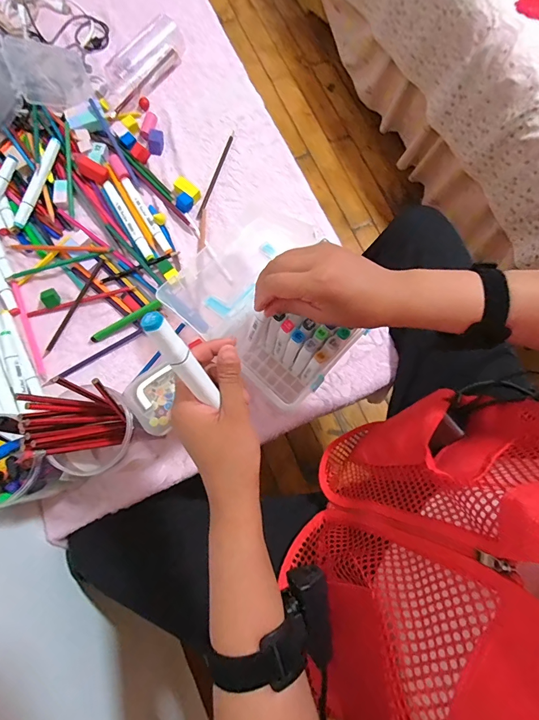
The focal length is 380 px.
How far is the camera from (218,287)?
0.588 meters

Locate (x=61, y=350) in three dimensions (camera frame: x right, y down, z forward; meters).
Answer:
(-0.314, -0.015, 0.569)

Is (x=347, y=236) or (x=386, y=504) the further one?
(x=347, y=236)

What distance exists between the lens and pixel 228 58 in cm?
67.9

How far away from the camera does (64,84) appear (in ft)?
2.117

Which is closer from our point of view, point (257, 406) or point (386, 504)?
point (386, 504)

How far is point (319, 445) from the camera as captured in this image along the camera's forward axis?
102.3cm

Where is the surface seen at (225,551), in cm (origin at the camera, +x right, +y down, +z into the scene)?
(-3.3, 14.4, 28.3)

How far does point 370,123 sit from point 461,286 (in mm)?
1090

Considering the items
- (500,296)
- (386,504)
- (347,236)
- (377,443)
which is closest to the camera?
(500,296)

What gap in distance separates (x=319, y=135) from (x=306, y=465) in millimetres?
1038

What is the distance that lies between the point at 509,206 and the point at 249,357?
73.3 cm

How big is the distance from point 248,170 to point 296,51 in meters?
0.956

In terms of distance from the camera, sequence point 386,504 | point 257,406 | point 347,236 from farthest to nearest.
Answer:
point 347,236, point 257,406, point 386,504

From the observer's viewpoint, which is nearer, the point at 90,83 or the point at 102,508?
the point at 102,508

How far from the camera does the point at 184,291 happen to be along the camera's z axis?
0.571 m

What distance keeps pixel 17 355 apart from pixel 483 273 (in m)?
0.593

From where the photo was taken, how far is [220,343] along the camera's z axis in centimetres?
31.8

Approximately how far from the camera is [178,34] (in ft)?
2.132

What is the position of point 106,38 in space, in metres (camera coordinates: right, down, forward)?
(-0.295, -0.579, 0.679)

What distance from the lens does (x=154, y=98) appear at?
64.9cm

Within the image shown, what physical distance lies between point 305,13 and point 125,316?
136.3cm

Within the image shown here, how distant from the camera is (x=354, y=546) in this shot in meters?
0.378
